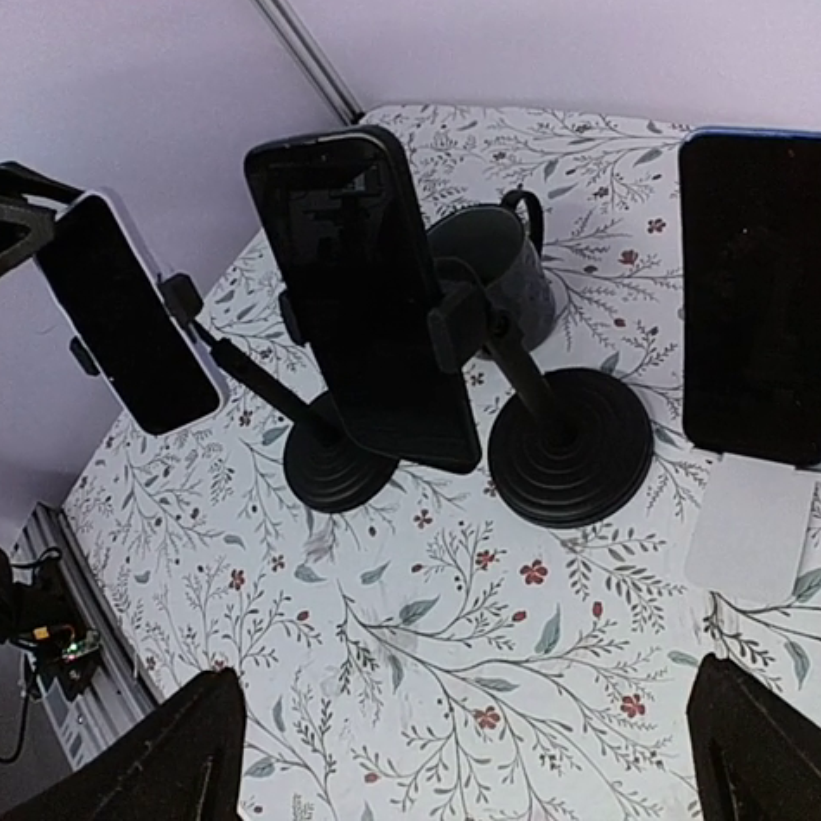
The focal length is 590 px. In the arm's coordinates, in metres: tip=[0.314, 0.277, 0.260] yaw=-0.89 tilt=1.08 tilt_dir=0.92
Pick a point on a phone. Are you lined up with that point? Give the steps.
Phone: pixel (127, 317)
Where the gripper would land if it went straight down: (649, 721)
Offset right in the picture ≈ -0.210 m
Offset up in the picture ≈ 0.196 m
Picture right, in the arm's axes = (cos(yaw), sin(yaw)) = (cos(-0.89), sin(-0.89)) = (0.629, -0.777)
Picture up, in the arm's axes = (-sin(yaw), cos(yaw)) = (0.777, 0.629)
Move = offset right × picture right + offset up × picture up = -0.210 × (0.629, -0.777) + 0.196 × (0.777, 0.629) = (0.020, 0.286) m
New position = tip + move = (0.314, 0.277) + (0.020, 0.286) = (0.334, 0.563) m
Distance to move = √(0.020² + 0.286²) = 0.287 m
Lined up (within 0.02 m)? 0.287 ≥ 0.02, so no
